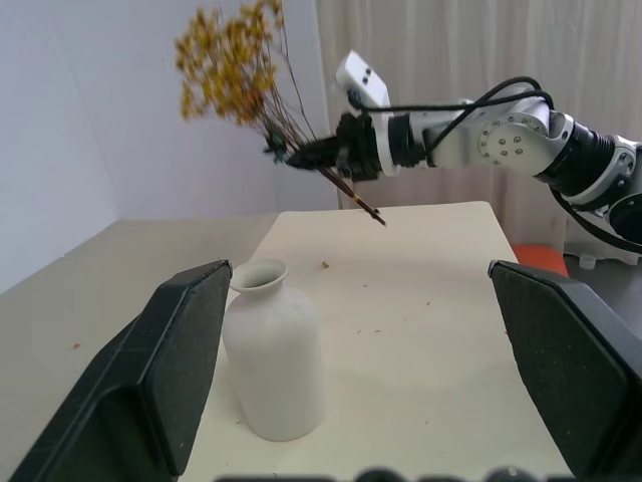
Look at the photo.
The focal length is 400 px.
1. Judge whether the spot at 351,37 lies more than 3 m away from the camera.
No
